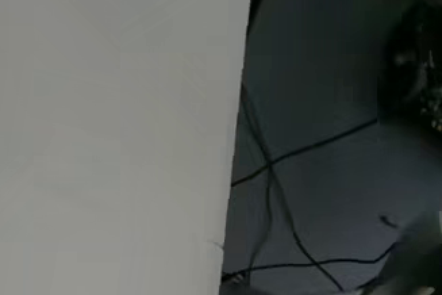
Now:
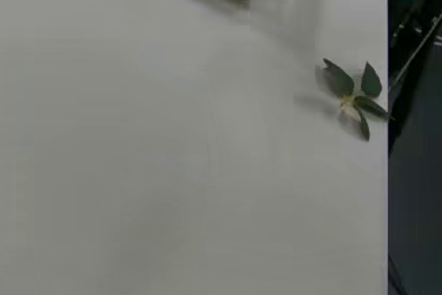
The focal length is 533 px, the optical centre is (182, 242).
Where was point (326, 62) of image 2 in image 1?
out of view
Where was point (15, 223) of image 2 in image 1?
out of view
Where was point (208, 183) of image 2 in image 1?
out of view
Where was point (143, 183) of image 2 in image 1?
out of view
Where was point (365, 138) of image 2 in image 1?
out of view
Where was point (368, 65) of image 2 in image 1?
out of view
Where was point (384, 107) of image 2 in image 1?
out of view
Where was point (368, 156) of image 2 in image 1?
out of view
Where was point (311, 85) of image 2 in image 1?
out of view
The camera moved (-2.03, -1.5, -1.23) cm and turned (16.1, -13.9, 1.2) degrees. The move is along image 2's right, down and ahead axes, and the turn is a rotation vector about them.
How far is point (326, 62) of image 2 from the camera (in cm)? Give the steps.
Same point in image 1: out of view, so can't triangulate
Depth ≈ 63.3 cm
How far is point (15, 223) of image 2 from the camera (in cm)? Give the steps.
Same point in image 1: out of view, so can't triangulate
Depth ≈ 36.5 cm
